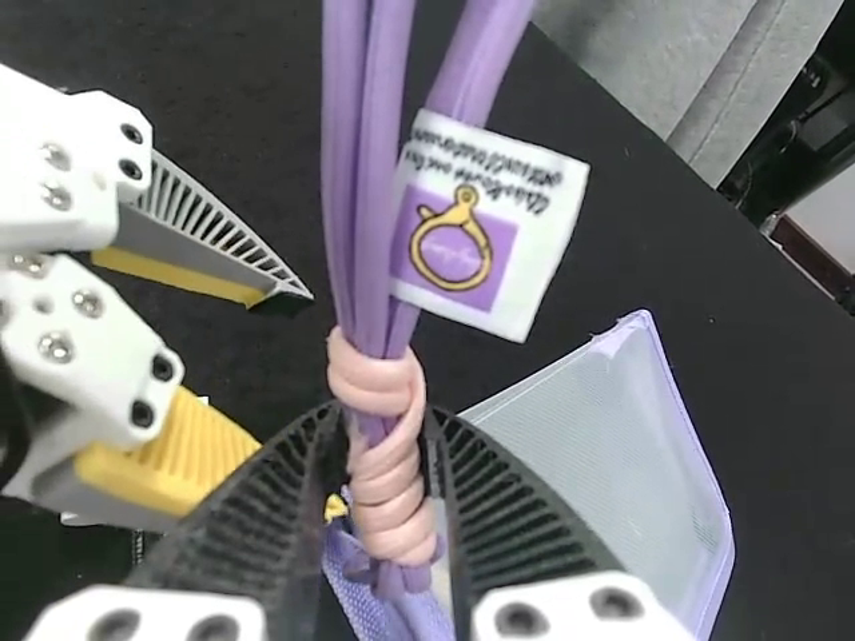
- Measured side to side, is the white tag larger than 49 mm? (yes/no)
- No
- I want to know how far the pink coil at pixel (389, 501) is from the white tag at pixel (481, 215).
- Close to 60 mm.
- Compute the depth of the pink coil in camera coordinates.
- The camera is 120 mm from the pink coil.
